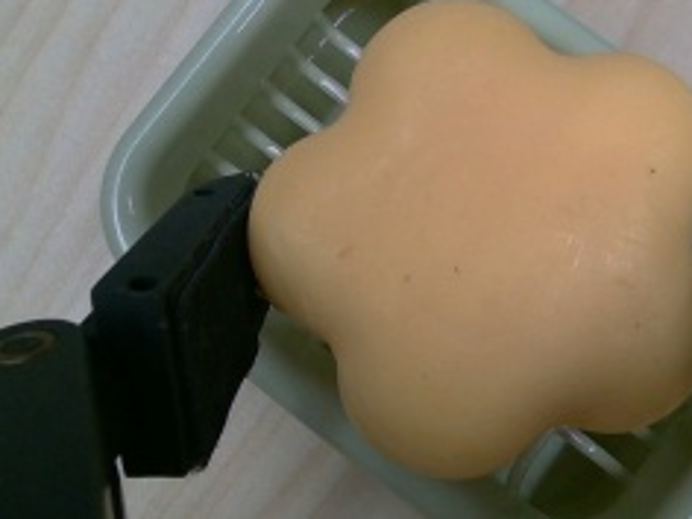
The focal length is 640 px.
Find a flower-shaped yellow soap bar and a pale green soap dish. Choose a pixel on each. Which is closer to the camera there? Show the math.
Flower-shaped yellow soap bar: at (473, 221), depth ≈ 7.8 cm
Pale green soap dish: at (602, 505), depth ≈ 11.6 cm
Comparison: 7.8 < 11.6
Closer: flower-shaped yellow soap bar
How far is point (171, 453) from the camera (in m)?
0.072
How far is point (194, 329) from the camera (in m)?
0.072
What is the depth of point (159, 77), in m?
0.147
